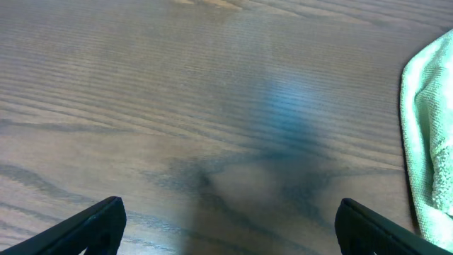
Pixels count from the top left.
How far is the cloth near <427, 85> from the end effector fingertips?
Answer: 24.7 cm
